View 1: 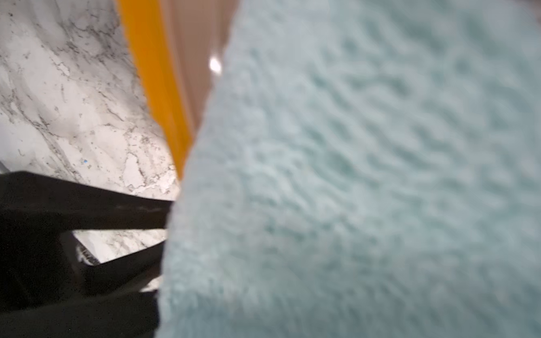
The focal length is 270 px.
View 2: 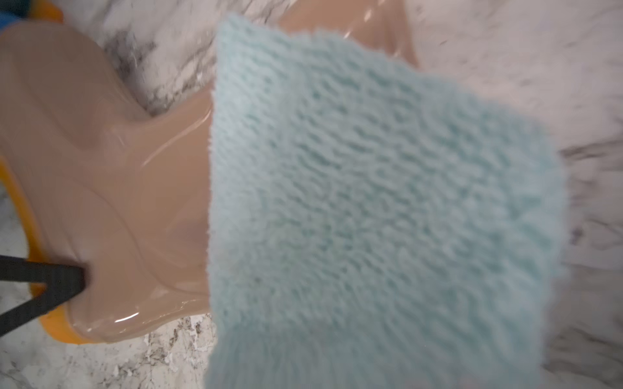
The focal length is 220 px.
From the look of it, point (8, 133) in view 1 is 27.2 cm from the camera.
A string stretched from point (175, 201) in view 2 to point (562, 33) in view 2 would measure 21.9 cm.
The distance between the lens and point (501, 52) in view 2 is 11.2 cm.
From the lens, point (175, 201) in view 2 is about 13.4 cm away.
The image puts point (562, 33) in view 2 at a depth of 10.4 cm.
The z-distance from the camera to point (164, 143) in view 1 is 17.2 cm.
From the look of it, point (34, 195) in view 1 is 8.5 cm from the camera.
